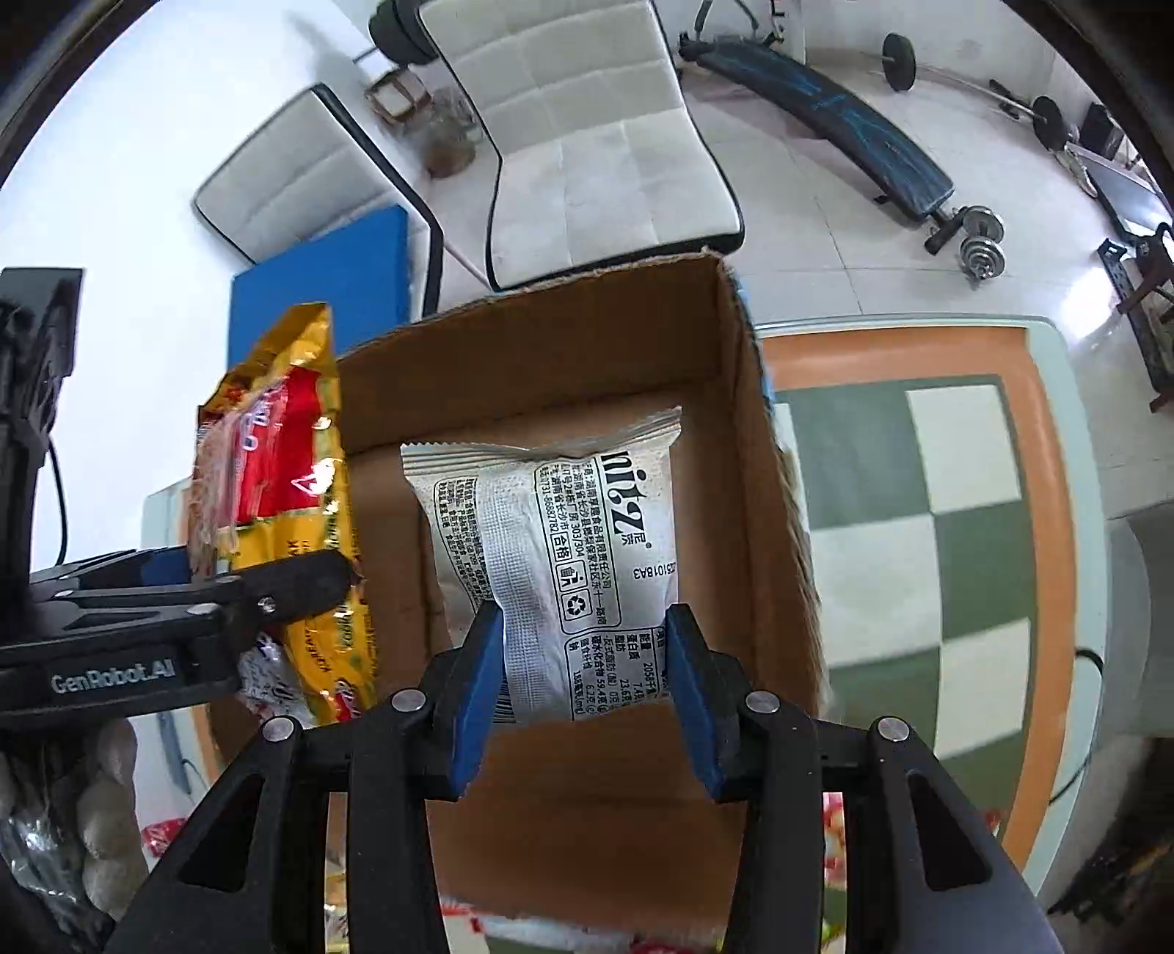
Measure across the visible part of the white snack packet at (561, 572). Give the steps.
Actual size ≈ 7.0 cm
Edges: (441, 589), (676, 557)
Apparent size = sqrt((676 - 441)^2 + (589 - 557)^2) = 237 px
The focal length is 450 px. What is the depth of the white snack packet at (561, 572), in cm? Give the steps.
Depth = focal length * actual size / apparent size = 450 * 7.0 / 237 = 13.3 cm
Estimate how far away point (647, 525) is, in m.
0.124
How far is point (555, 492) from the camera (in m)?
0.127
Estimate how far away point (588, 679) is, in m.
0.126
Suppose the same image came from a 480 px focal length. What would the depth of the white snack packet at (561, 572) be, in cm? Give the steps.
Depth = focal length * actual size / apparent size = 480 * 7.0 / 237 = 14.2 cm
